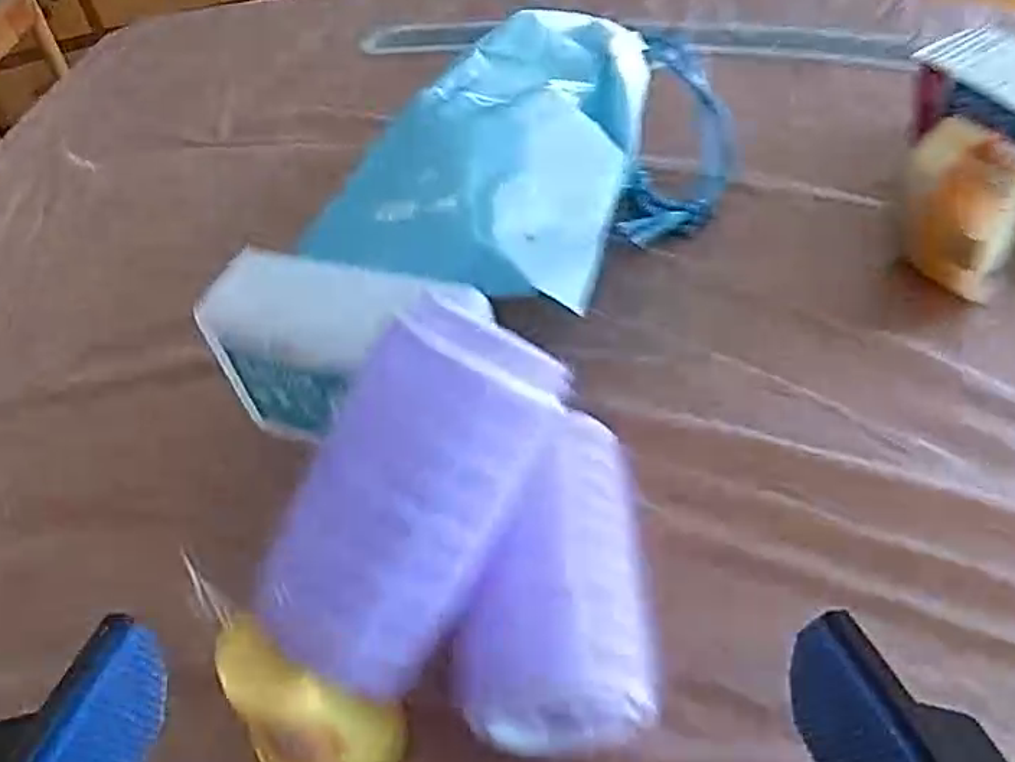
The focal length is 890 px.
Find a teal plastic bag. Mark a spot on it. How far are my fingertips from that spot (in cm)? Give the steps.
Where the fingertips would meet: at (493, 644), depth ~ 12.9 cm
Teal plastic bag: at (498, 181), depth ~ 24.5 cm
Ahead = object depth - fingertip depth = 24.5 - 12.9 = 11.6 cm
Right of the fingertips ~ 0.2 cm
Down from the fingertips ~ -9.8 cm
Straight-line distance = sqrt(ahead**2 + right**2 + down**2) = sqrt(11.6**2 + 0.2**2 + (-9.8)**2) = 15.2 cm
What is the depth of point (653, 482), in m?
0.230
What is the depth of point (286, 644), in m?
0.171
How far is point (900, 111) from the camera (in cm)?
31.4
